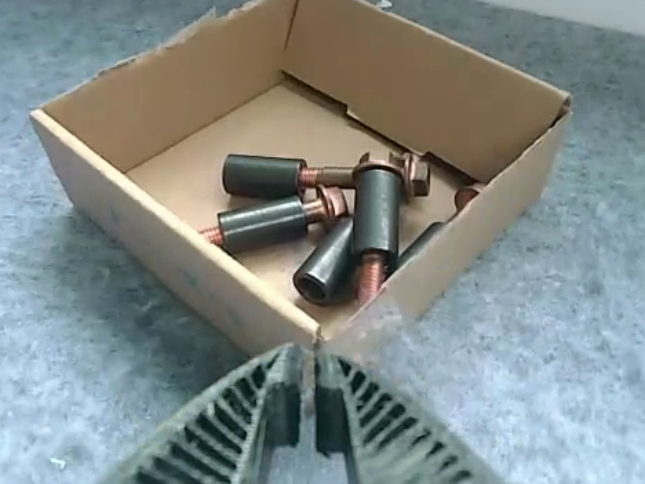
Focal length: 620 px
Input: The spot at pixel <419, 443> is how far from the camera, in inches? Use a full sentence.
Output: The depth of the spot at pixel <419, 443> is 3.8 inches.
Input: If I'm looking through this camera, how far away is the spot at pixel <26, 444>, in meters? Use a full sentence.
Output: The z-distance from the camera to the spot at pixel <26, 444> is 0.210 meters.
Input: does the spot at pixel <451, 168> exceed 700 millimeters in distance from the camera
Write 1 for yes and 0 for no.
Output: 0
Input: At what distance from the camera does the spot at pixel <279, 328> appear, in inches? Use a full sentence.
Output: The spot at pixel <279, 328> has a depth from the camera of 7.5 inches.
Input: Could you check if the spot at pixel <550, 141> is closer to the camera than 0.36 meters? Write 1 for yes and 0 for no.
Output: 1
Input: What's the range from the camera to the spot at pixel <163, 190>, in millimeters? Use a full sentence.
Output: Relative to the camera, the spot at pixel <163, 190> sits at a depth of 285 millimeters.
